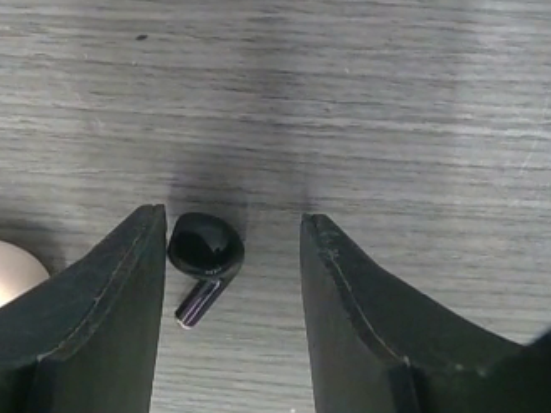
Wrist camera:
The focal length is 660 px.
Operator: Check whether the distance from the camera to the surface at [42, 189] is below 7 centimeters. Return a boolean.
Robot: false
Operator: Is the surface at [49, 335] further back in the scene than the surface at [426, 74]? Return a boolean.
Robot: false
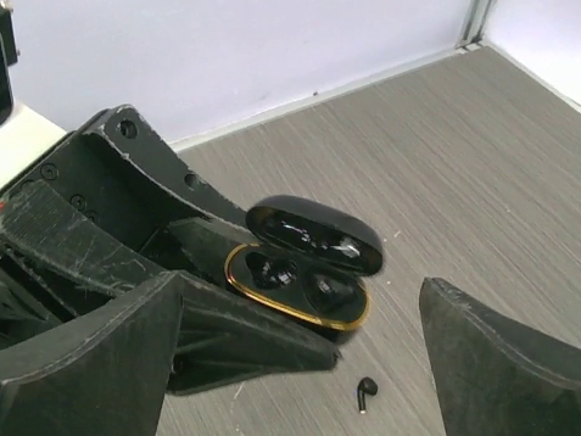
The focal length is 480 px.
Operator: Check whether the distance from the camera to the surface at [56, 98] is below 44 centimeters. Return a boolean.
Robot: false
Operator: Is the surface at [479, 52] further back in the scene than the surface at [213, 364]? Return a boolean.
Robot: true
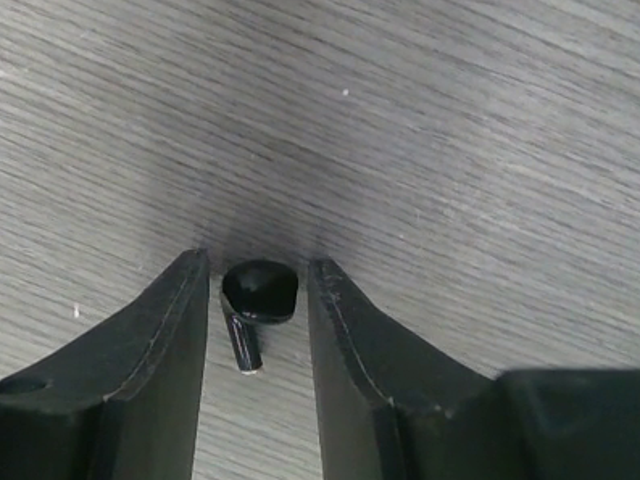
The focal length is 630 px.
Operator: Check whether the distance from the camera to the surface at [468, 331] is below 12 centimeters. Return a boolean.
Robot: false
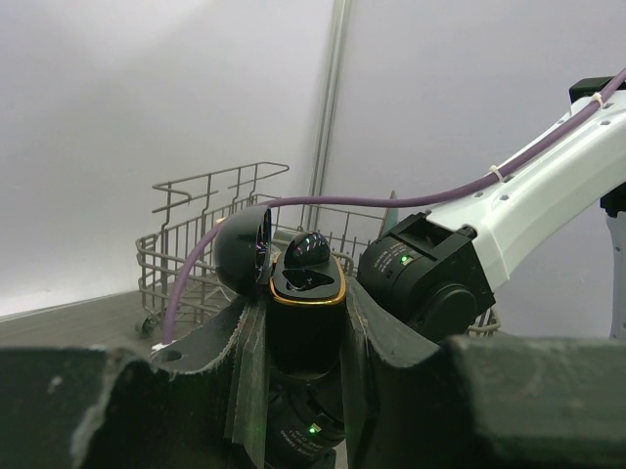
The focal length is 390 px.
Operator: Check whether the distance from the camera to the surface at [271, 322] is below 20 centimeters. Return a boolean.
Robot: true
